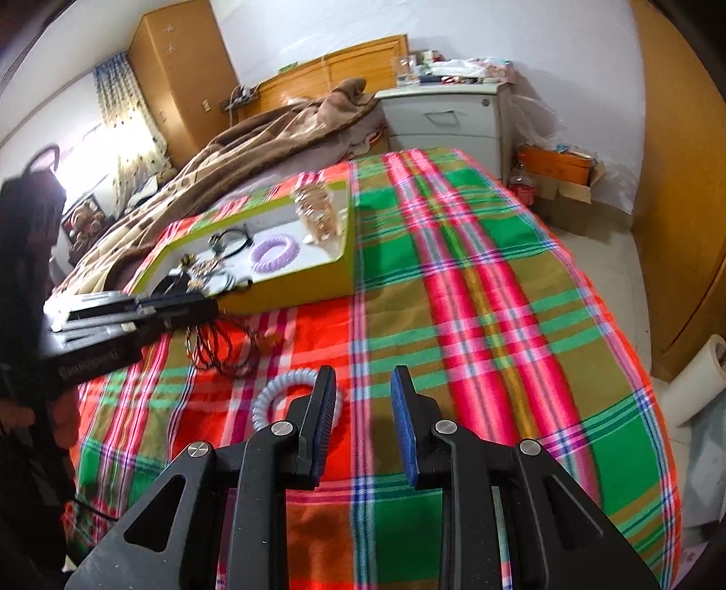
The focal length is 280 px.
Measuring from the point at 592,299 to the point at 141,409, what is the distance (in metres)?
0.362

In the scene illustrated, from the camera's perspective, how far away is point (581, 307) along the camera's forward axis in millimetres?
142

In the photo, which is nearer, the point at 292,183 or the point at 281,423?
the point at 281,423

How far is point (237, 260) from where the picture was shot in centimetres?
28.1

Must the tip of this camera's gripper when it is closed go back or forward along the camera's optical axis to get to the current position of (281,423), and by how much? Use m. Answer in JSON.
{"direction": "back", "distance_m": 0.051}

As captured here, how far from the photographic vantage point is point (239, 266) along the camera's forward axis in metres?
0.270

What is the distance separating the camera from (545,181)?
2.604 feet

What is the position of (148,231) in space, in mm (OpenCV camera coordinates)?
(-527, -183, 527)

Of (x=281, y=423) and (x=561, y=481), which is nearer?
(x=561, y=481)

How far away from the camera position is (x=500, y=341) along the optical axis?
5.80 inches

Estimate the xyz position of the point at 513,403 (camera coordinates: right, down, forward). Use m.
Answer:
(0.077, 0.050, 0.120)

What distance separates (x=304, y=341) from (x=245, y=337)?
53 mm

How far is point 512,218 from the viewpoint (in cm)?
21.8

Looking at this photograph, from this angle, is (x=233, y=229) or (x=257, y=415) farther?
(x=233, y=229)

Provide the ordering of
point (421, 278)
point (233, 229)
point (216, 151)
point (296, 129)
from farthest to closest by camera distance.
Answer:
point (216, 151)
point (296, 129)
point (233, 229)
point (421, 278)

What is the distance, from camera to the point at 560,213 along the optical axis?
0.840 metres

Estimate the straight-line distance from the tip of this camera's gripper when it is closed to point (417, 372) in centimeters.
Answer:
3.6

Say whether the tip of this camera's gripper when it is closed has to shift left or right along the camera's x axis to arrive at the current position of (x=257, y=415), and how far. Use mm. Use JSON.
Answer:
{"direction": "left", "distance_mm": 61}

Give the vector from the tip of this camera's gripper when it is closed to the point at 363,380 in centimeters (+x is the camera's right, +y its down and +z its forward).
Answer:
(0.0, 0.6, 2.5)

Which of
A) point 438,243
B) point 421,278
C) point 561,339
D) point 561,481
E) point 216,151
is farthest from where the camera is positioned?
point 216,151

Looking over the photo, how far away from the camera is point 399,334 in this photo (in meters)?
0.169

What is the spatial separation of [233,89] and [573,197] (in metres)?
2.298

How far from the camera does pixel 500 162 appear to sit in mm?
699

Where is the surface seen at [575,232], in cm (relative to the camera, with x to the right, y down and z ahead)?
(85.6, -28.9, 84.4)

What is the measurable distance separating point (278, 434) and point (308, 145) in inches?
29.64

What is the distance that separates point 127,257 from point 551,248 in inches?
28.98

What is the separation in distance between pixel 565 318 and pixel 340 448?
6.08 inches
